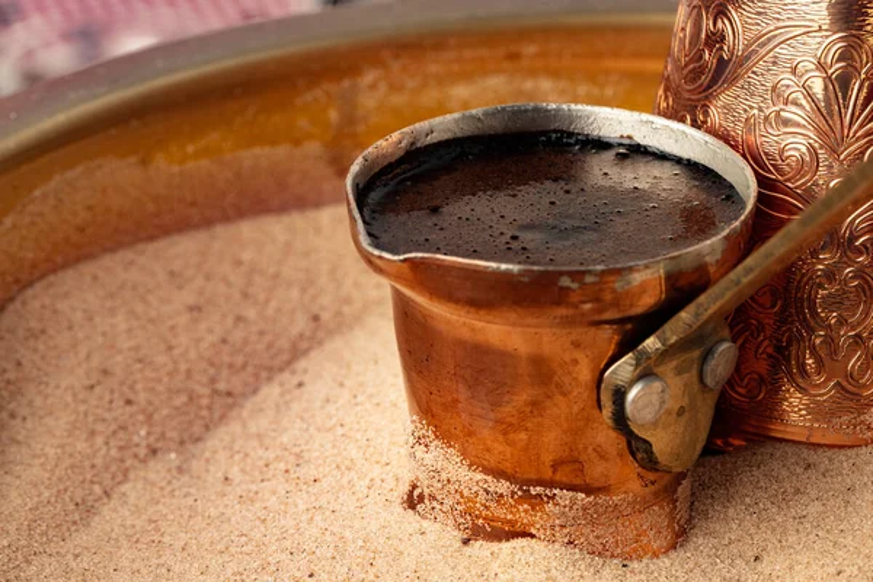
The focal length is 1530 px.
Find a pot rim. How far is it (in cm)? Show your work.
Pixel: (573, 124)
Opposite edges: (349, 170), (754, 176)
Span in pixels = sqrt((754 - 349)^2 + (176 - 170)^2) = 405 px
Real span ≈ 7.5 cm
Distance from the camera = focal length * real span / span in pixels = 1530 * 7.5 / 405 = 28.3 cm
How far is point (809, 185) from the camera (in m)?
0.264
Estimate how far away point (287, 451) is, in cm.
31.1
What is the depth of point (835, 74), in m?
0.260
